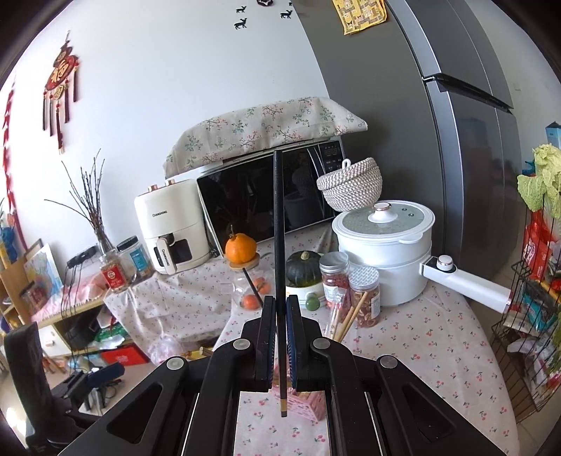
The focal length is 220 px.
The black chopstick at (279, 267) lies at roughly 11.4 centimetres from the camera.
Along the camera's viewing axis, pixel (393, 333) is 36.5 centimetres out.
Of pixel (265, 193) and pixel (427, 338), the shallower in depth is pixel (427, 338).
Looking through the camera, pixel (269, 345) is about 7.9 centimetres away.
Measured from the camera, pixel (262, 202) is 61.5 centimetres away.
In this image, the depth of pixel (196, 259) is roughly 68.3 centimetres.
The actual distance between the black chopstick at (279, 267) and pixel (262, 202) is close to 52.3 centimetres.
